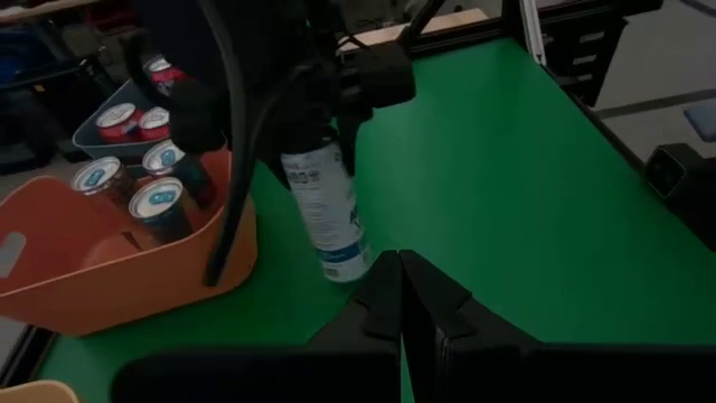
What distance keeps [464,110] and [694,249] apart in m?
0.33

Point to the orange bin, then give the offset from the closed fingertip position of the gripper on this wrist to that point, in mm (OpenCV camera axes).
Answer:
[168, 277], offset (-198, 51, 242)

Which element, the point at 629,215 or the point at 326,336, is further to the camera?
the point at 629,215

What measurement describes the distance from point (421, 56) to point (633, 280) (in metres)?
0.53

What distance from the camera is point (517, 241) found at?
39.0 cm

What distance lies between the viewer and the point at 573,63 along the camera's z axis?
72.3 cm

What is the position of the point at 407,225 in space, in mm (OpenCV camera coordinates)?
(56, 25, 433)

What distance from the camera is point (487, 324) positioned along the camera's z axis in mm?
63

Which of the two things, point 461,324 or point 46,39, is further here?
point 46,39

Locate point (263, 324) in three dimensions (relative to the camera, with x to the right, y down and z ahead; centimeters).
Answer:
(-10.2, 12.5, 37.9)

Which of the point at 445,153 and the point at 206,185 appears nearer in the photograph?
the point at 206,185

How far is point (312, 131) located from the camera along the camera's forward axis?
27.9 centimetres

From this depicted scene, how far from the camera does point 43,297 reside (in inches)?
12.95

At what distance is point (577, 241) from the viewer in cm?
37.7

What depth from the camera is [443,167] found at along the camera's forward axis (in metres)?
0.49

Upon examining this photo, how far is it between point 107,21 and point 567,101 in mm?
3765

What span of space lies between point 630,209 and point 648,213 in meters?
0.02

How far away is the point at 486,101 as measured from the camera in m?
0.57
